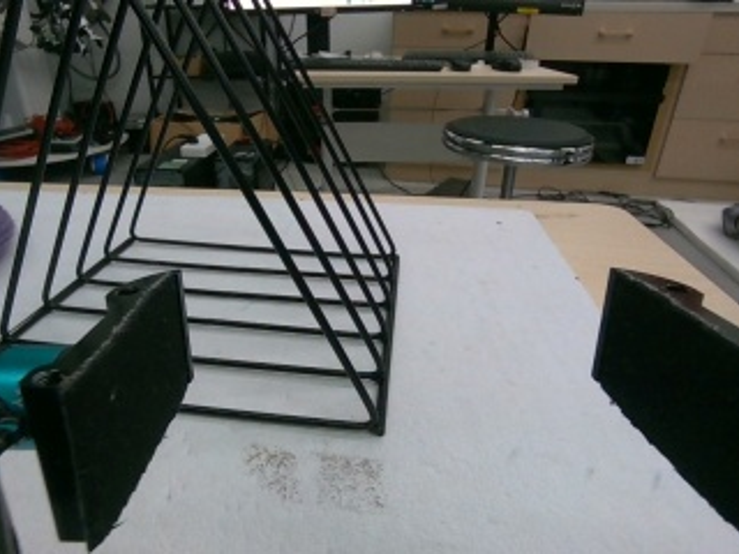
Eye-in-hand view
Is the rack near column 232, row 243 nearer the camera than the spot at pixel column 326, row 418, or is it the reverse? the spot at pixel column 326, row 418
Please determine whether the spot at pixel column 285, row 370 is closer to the camera than the spot at pixel column 31, row 84. yes
Estimate the distance between the camera and the spot at pixel column 636, row 144. Round it. 242 cm
Does the spot at pixel column 511, row 437 appear closer to the camera than the spot at pixel column 437, row 28 in this picture? yes
depth of the spot at pixel column 368, row 455
Round it. 19 cm
